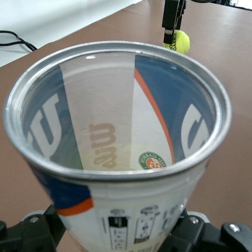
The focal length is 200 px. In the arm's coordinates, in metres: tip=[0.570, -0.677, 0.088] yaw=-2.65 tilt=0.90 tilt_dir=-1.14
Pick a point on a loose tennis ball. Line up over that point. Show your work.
Loose tennis ball: at (179, 41)
Spot straight below the gripper: (119, 241)
Offset right in the picture ≈ 0.131 m
Offset up in the picture ≈ 0.422 m
Picture right, in the arm's axes = (cos(yaw), sin(yaw)) = (cos(-2.65), sin(-2.65)) = (-0.882, -0.472)
Picture up, in the arm's axes = (-sin(yaw), cos(yaw)) = (0.472, -0.882)
Move = offset right × picture right + offset up × picture up = 0.131 × (-0.882, -0.472) + 0.422 × (0.472, -0.882) = (0.084, -0.434) m
Target = tip + move = (0.570, -0.677) + (0.084, -0.434) = (0.654, -1.111) m
Distance to move = √(0.084² + (-0.434)²) = 0.442 m
Already lined up (within 0.02 m)? 0.442 ≥ 0.02, so no
